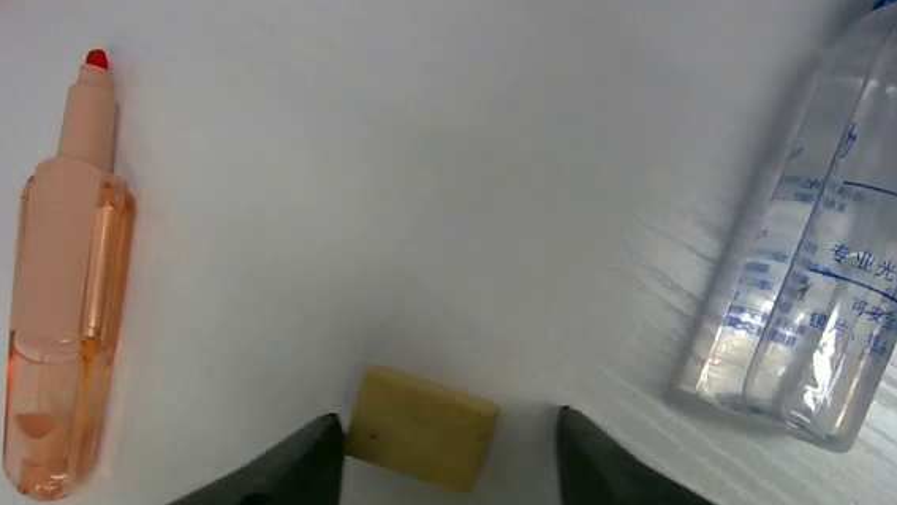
the orange highlighter seen at (76, 217) size along longest axis:
114 mm
the orange highlighter seen at (76, 217) camera distance:
150 mm
